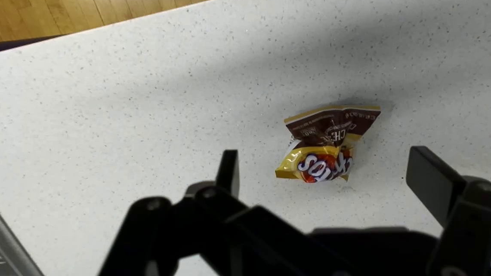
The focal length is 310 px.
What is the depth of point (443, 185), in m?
0.126
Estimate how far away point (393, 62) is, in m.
0.383
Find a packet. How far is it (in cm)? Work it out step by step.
Position in the image: (327, 129)
Opposite edges: (328, 106), (328, 179)
Apparent size = 179 − 106 = 73 px
Real size ≈ 9.0 cm
Distance from the camera = focal length × real size ÷ apparent size = 310 × 9.0 ÷ 73 = 38.2 cm
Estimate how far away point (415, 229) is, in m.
0.494
